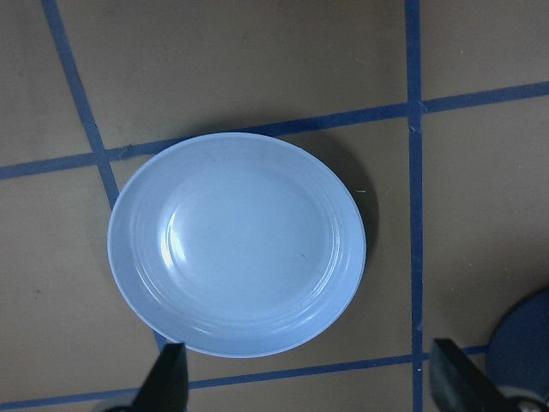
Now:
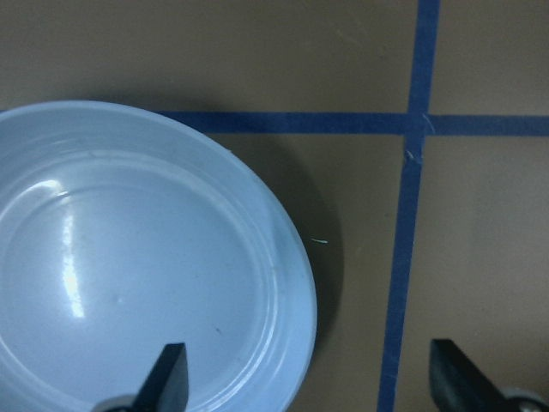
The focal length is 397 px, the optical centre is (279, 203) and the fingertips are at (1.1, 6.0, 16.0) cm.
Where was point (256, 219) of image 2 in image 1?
[319, 184]
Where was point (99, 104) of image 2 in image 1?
[218, 134]
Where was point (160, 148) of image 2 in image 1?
[256, 152]
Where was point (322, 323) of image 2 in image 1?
[369, 242]
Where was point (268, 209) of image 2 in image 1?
[326, 177]
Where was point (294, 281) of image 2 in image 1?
[348, 219]
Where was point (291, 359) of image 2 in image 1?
[352, 267]
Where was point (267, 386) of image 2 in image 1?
[338, 286]
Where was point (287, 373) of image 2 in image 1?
[351, 276]
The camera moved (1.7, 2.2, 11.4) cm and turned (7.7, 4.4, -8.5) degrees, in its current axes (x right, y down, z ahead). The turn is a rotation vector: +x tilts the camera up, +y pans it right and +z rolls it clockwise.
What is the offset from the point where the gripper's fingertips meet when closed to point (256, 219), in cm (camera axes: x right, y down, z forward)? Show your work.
Same point in image 1: (319, 184)
Lens distortion: small
Without the rotation = (319, 184) rotated by (-7.7, -4.4, 8.5) degrees = (287, 241)
Parallax in x = 287 - 256 = 31 px
Pixels from centre = 287 - 279 = 8 px
Depth = (focal length * move right - pixels from centre * move ahead) / parallax = (397 * 1.7 - 8 * 11.4) / 31 = (674.9 - 91.2) / 31 = 583.7 / 31 = 18.8 cm
Right of the camera = (x - centre x) * depth / focal length = (256 - 279) * 18.8 / 397 = -1.1 cm
Down from the camera = (y - centre y) * depth / focal length = (219 - 203) * 18.8 / 397 = 0.8 cm
From the fingertips = (right, down, depth) - fingertips = (-1.1, 0.8, 18.8) - (1.1, 6.0, 16.0) = (-2.2, -5.2, 2.8) cm
Would closing now pinch that exact spot? no
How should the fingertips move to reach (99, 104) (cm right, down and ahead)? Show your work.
Same point in image 1: (218, 134)
Lens distortion: small
Without the rotation = (218, 134) rotated by (-7.7, -4.4, 8.5) degrees = (195, 177)
Parallax in x = 195 - 99 = 96 px
Pixels from centre = 195 - 279 = -84 px
Depth = (focal length * move right - pixels from centre * move ahead) / parallax = (397 * 1.7 - (-84) * 11.4) / 96 = (674.9 - (-957.6)) / 96 = 1632.5 / 96 = 17.0 cm
Right of the camera = (x - centre x) * depth / focal length = (99 - 279) * 17.0 / 397 = -7.7 cm
Down from the camera = (y - centre y) * depth / focal length = (104 - 203) * 17.0 / 397 = -4.2 cm
From the fingertips = (right, down, depth) - fingertips = (-7.7, -4.2, 17.0) - (1.1, 6.0, 16.0) = (-8.8, -10.2, 1.0) cm
Would closing now pinch that exact spot? no
